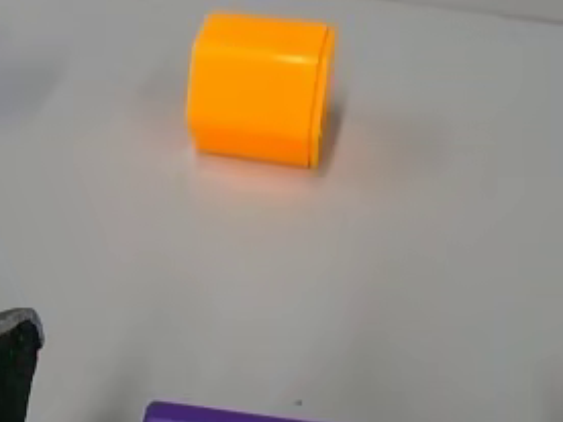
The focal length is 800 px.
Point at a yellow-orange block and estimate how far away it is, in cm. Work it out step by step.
Position in the image: (262, 70)
Edge pixels: (249, 157), (267, 16)
Size in the image = √((267 − 249)² + (157 − 16)²) = 142 px
Actual size ≈ 3.2 cm
Depth = focal length × actual size / size in the image = 800 × 3.2 / 142 = 18.0 cm
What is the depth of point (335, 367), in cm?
14.4
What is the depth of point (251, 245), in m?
0.169
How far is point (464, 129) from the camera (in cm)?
20.3
